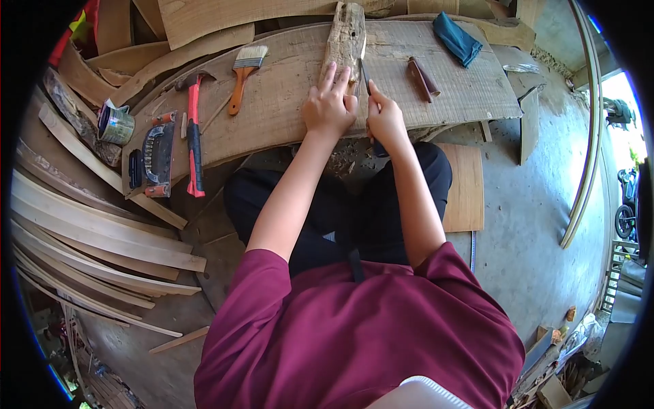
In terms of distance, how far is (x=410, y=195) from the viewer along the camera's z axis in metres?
0.329

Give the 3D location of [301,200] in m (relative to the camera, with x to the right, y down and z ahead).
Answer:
(-0.048, -0.018, 0.343)

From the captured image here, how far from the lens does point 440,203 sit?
469 millimetres

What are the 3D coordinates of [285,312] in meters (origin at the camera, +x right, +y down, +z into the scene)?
(-0.064, 0.141, 0.265)

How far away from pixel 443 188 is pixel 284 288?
16.65 inches

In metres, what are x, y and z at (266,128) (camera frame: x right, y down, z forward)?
(-0.134, -0.172, 0.395)

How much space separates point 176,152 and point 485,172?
1.069m

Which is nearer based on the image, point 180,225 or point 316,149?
point 316,149

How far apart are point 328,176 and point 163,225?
2.207 feet

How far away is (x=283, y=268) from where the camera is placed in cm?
32.5

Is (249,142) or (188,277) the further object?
(188,277)

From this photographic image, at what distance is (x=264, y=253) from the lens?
12.11 inches

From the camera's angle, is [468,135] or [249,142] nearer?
[249,142]

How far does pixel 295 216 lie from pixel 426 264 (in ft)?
0.773

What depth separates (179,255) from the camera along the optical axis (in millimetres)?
613

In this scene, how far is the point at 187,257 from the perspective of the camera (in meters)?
0.647

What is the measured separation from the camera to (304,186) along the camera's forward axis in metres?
0.338

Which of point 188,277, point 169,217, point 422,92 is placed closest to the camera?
point 422,92

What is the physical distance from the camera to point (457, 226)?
0.672 m

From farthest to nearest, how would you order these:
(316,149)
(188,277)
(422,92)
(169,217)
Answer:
(188,277)
(169,217)
(422,92)
(316,149)

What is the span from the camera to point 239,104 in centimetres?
38.4

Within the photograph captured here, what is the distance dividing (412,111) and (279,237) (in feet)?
1.204

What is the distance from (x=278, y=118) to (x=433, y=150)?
377 millimetres
